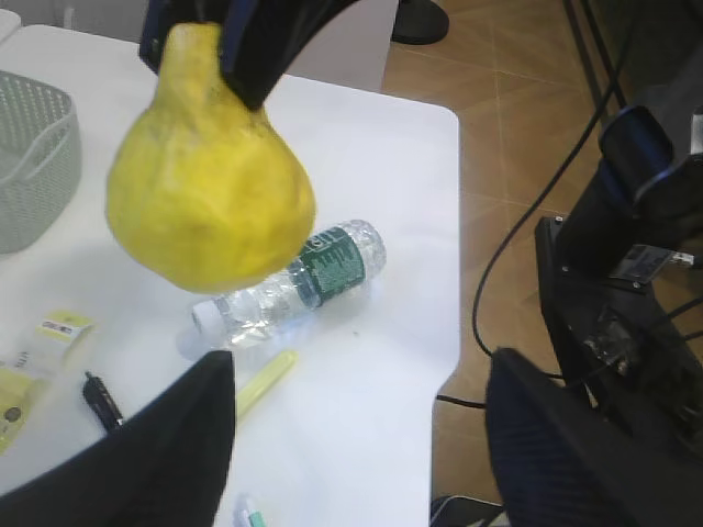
Suppose a cable pulls the yellow pear located at x=211, y=200 and the black pen located at x=96, y=394 toward the lens at the same speed. Does the black pen located at x=96, y=394 arrive first?
No.
Suppose wrapping paper unrolled sideways across the frame reached the yellow pear located at x=211, y=200 first and the black pen located at x=96, y=394 second. Which edge, left or right, did it start at?
Right.
Which way should the wrist shift in the image, left or right, to go from hovering above the black pen located at x=96, y=394 to hovering above the yellow pear located at x=211, y=200?
Right.
If they were matching objects, which would take up more pixels in this wrist-camera shot, the black pen located at x=96, y=394 or the yellow pear located at x=211, y=200?
The yellow pear.
